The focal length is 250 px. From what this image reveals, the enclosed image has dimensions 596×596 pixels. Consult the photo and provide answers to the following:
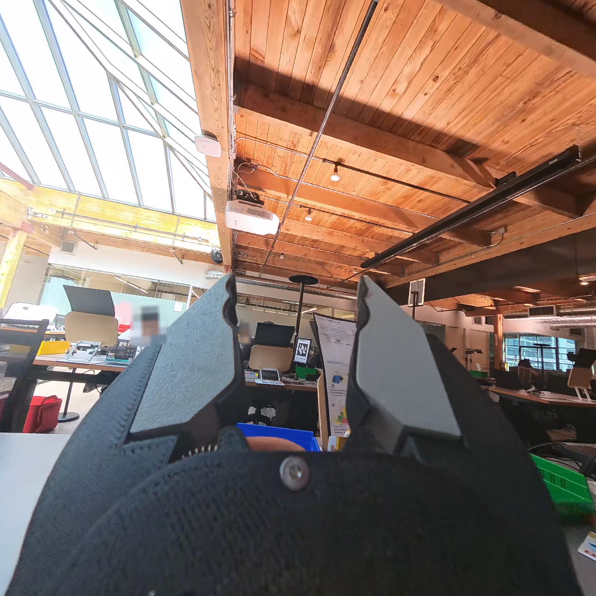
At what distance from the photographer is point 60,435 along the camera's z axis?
0.73m

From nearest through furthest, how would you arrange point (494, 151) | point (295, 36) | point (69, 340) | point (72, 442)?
1. point (72, 442)
2. point (69, 340)
3. point (295, 36)
4. point (494, 151)

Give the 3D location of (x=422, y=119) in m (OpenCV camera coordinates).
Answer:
(1.281, -1.839, 2.583)

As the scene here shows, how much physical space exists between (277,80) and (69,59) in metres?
3.51

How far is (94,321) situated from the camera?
5.935 ft

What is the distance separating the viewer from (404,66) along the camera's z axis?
212.2 cm

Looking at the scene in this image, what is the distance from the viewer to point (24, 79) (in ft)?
12.57

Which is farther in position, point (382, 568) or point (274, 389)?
point (274, 389)

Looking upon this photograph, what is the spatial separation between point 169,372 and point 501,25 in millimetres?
2632

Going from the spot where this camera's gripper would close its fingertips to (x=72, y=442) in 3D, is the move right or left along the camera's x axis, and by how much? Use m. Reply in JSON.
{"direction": "left", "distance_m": 0.052}

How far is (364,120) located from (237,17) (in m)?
1.42

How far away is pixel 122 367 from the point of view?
5.778ft

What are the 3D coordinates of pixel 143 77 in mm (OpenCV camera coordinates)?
(-2593, -3715, 4206)

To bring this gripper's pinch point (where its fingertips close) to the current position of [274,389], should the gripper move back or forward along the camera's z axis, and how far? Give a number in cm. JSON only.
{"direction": "forward", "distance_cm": 188.6}

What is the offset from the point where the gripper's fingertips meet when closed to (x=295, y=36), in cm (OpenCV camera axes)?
(-1.6, -208.8, 185.6)

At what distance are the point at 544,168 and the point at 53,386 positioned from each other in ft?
20.95

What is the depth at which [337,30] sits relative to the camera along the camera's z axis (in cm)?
194.7

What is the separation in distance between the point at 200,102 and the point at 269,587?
2.73 meters

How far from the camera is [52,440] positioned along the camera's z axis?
0.70 meters

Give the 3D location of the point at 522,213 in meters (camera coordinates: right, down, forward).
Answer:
(3.527, -1.330, 3.933)

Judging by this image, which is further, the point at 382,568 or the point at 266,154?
the point at 266,154

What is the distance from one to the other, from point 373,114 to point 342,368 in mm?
2869

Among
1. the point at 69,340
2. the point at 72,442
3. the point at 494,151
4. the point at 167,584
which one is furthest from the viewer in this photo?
the point at 494,151

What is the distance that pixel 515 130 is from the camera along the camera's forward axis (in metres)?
2.57

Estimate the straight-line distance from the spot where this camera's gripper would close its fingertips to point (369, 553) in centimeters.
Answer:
12.6

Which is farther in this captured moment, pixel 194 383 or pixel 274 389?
pixel 274 389

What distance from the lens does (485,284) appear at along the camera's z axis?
15.032 ft
